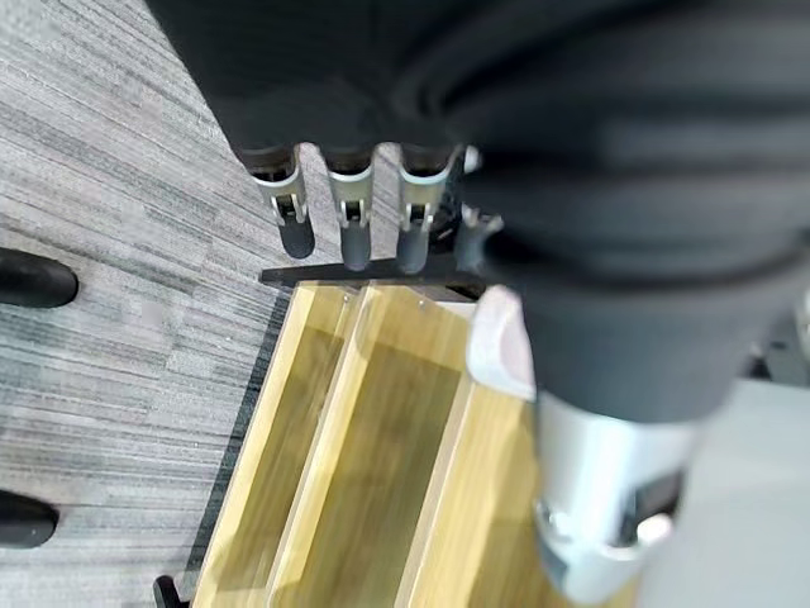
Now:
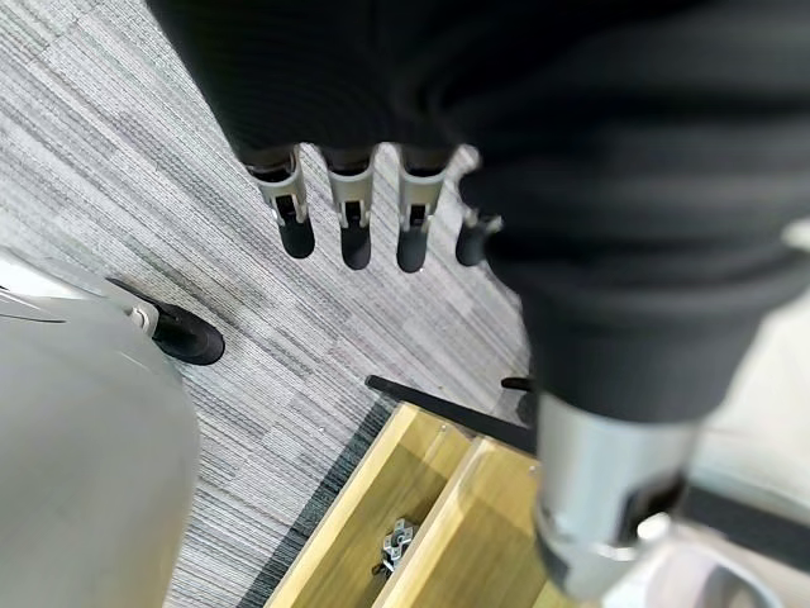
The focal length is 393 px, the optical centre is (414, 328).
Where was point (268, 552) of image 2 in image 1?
[216, 464]
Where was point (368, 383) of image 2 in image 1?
[262, 279]
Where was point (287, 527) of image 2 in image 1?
[227, 437]
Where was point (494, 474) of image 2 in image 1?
[386, 316]
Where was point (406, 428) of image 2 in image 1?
[309, 309]
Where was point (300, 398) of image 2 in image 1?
[193, 313]
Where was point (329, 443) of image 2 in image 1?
[242, 350]
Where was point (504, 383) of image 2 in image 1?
hidden
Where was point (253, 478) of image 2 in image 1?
[172, 404]
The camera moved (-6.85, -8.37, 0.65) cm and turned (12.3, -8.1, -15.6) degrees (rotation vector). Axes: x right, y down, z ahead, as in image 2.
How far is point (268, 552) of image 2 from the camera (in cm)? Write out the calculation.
Same point in image 1: (216, 464)
Lens distortion: small
With the camera's turn undone = (216, 464) rotated by (-12.3, 8.1, 15.6) degrees = (227, 499)
Parallax in y = 499 − 552 = -53 px
Pixels from centre = 499 − 328 = 171 px
Depth = (focal length × move down − pixels from centre × move ahead) ÷ parallax = (393 × (-8.37) − 171 × 0.65) ÷ (-53) = (-3289.41 − 111.15) ÷ (-53) = -3400.56 ÷ (-53) = 64.2 cm
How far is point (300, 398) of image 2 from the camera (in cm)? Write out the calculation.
Same point in image 1: (193, 313)
Lens distortion: small
With the camera's turn undone = (193, 313) rotated by (-12.3, 8.1, 15.6) degrees = (261, 347)
Parallax in y = 347 − 398 = -51 px
Pixels from centre = 347 − 328 = 19 px
Depth = (focal length × move down − pixels from centre × move ahead) ÷ parallax = (393 × (-8.37) − 19 × 0.65) ÷ (-51) = (-3289.41 − 12.35) ÷ (-51) = -3301.76 ÷ (-51) = 64.7 cm
